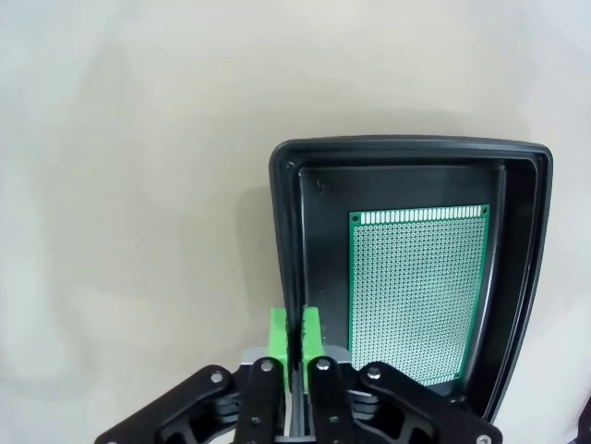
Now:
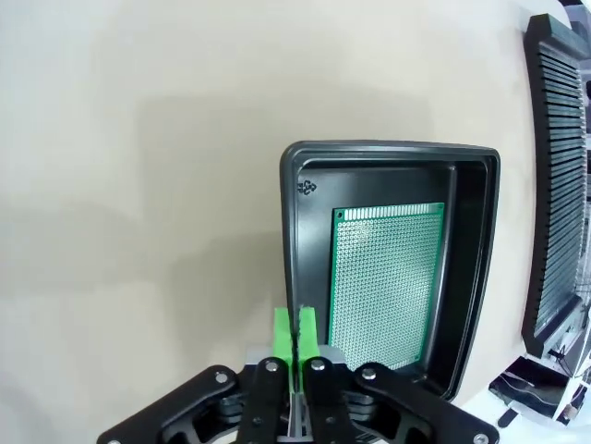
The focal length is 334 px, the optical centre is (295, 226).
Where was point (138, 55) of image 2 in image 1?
[72, 90]
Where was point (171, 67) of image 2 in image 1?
[102, 102]
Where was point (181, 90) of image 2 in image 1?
[112, 127]
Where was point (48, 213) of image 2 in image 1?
[14, 244]
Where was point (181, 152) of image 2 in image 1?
[114, 199]
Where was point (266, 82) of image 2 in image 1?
[212, 110]
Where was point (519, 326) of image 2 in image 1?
[576, 413]
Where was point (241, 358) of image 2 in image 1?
hidden
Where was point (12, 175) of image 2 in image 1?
out of view
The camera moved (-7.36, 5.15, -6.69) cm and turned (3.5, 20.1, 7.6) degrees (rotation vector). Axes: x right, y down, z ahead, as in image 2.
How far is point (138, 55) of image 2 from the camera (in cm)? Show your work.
In image 1: (72, 90)
Lens distortion: too large to triangulate
Estimated depth ≈ 15.6 cm
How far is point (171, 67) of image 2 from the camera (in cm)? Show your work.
In image 1: (102, 102)
Lens distortion: too large to triangulate
Estimated depth ≈ 16.5 cm
